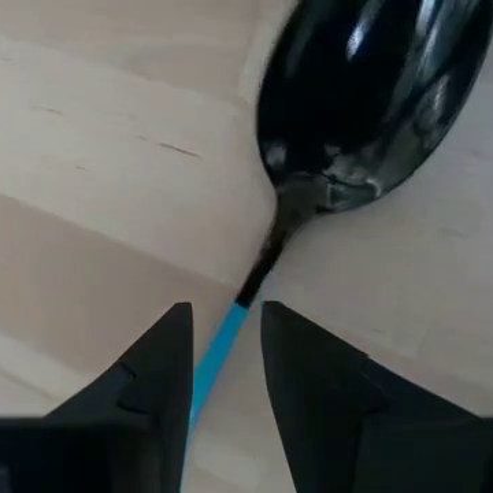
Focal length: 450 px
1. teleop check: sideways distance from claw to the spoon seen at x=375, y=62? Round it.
Right by 3cm
